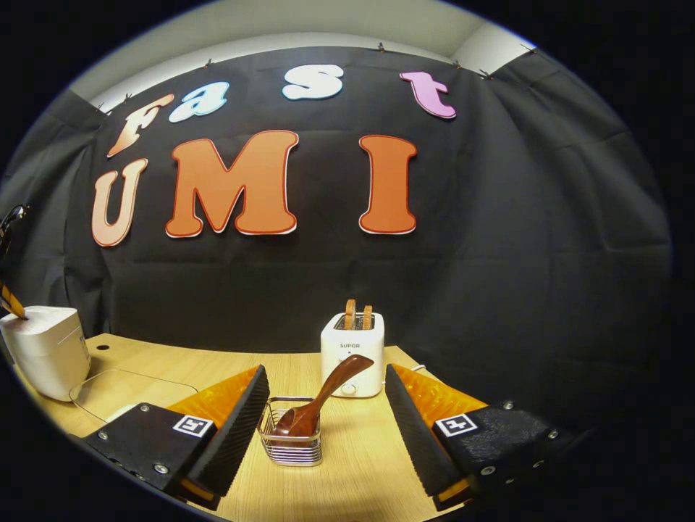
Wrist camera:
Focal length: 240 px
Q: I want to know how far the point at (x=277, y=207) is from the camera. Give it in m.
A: Somewhere near 0.54 m.
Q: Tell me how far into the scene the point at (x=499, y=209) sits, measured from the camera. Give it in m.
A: It's 0.55 m away.
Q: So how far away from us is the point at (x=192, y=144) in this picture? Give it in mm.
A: Close to 473 mm.
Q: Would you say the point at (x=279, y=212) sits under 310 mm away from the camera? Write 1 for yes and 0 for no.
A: 0
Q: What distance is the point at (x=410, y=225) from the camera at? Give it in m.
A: 0.61 m.
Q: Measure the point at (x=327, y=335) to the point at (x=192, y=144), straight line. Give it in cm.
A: Straight line: 67 cm.
